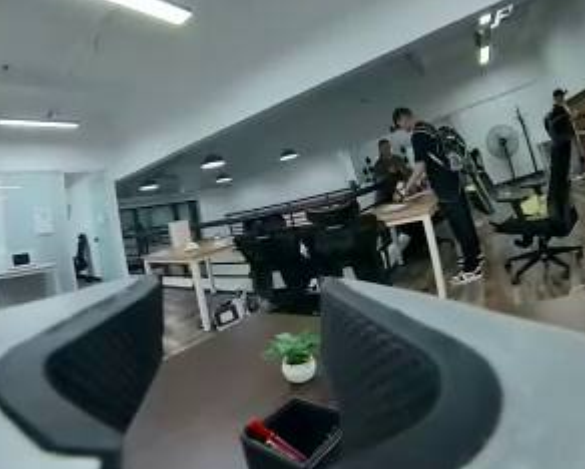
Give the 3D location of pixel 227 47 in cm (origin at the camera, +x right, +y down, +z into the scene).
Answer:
(-79.1, -236.2, 326.0)

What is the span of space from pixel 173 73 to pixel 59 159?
2.83m

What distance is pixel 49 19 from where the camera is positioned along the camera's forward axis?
2.16 m

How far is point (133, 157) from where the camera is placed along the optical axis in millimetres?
4873

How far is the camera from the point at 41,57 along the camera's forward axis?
278.2 cm

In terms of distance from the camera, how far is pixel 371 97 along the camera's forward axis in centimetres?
495.5

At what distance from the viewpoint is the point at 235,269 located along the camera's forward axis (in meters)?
4.78

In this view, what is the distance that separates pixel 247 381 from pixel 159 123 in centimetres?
465.6

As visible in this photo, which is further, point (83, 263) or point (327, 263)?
point (83, 263)

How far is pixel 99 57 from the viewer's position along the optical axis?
10.601ft

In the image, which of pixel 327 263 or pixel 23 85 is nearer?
pixel 327 263

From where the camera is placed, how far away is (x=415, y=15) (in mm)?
2161

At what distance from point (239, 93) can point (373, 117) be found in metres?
2.73

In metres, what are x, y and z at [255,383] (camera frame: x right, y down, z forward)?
(-0.068, 0.312, 0.637)

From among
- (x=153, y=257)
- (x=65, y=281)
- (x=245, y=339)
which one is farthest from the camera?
(x=65, y=281)

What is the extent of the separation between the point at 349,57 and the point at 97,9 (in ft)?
9.70

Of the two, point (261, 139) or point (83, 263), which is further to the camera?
point (83, 263)

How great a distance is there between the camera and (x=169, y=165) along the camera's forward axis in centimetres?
515.7

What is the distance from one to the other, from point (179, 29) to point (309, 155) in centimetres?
291.3

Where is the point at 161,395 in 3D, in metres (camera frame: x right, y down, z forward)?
(-0.263, 0.364, 0.623)

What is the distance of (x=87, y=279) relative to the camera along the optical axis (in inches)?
225.98

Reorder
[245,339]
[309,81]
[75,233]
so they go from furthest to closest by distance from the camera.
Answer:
[75,233]
[309,81]
[245,339]

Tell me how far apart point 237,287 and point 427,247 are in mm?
2606
